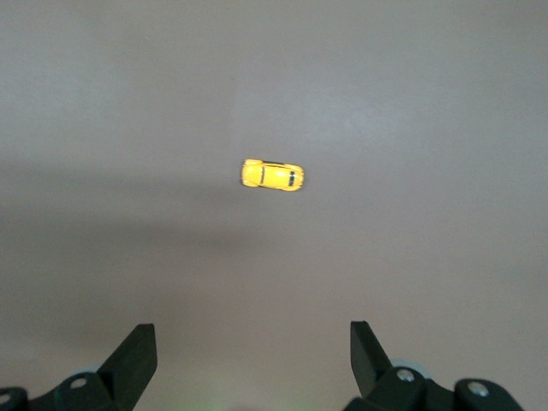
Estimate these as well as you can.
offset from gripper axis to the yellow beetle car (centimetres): 0.6 to the right; 6.7 up
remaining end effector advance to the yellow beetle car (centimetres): 39.7
